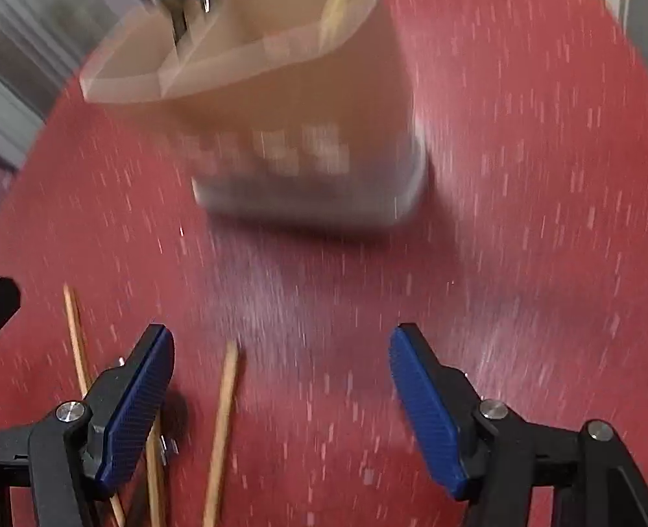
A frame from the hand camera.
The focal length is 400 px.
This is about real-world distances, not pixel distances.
Please estimate how far the point at (x=569, y=376) lies from the point at (x=301, y=205). No need to be exact. Use a full sentence. Between the point at (x=569, y=376) and the point at (x=301, y=205), the distance is 17 centimetres.
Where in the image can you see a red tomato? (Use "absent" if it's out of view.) absent
Point to a beige utensil holder. (Use "absent" if it's out of view.) (x=290, y=111)
